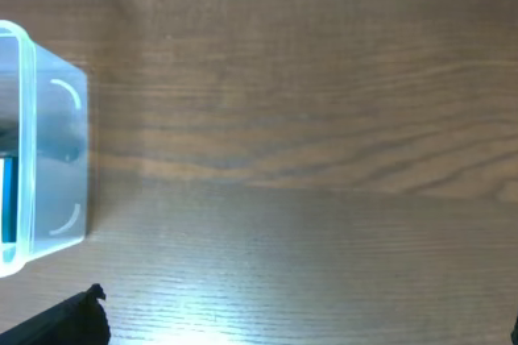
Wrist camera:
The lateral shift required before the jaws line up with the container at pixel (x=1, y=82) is 0.292 m left.
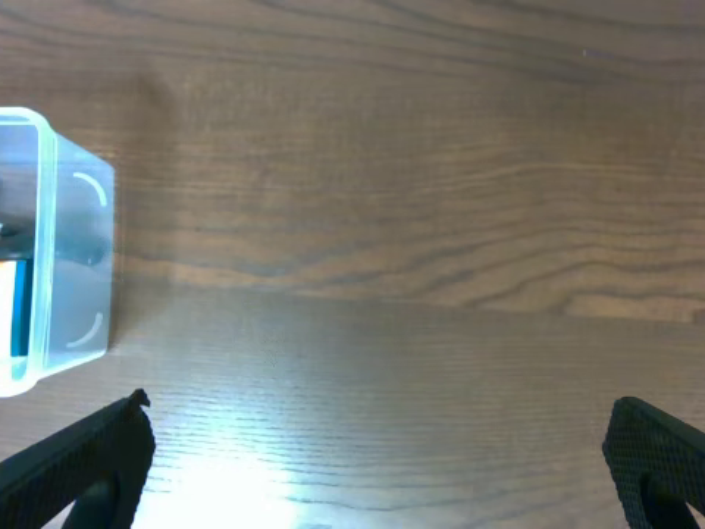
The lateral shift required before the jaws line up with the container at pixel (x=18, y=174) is 0.301 m left.
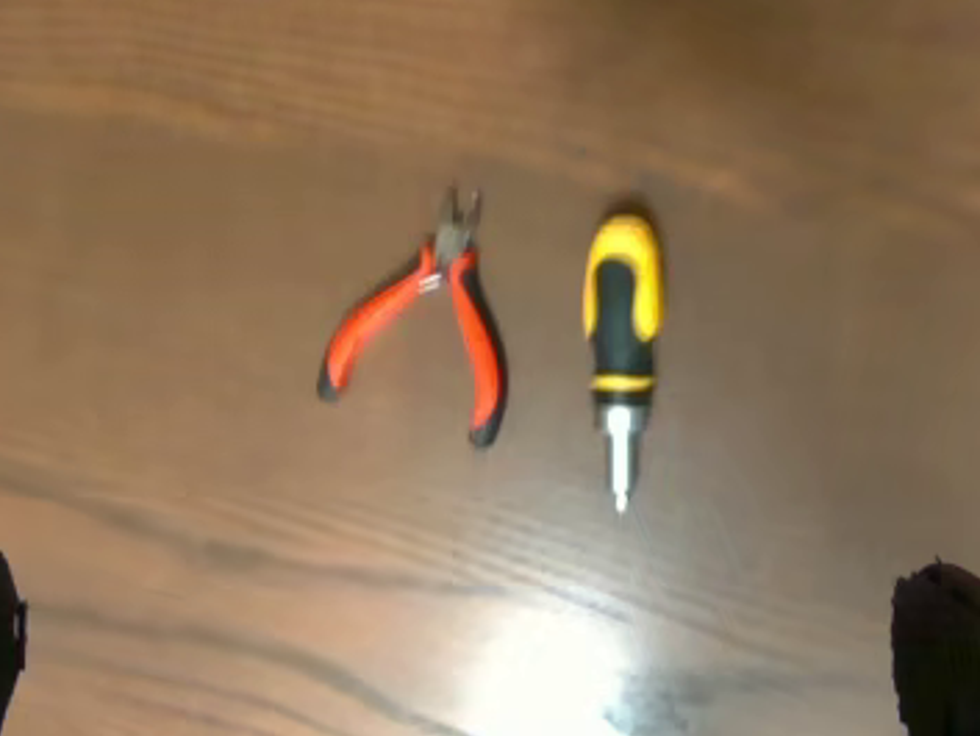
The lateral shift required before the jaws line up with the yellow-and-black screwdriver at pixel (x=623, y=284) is 0.064 m right.
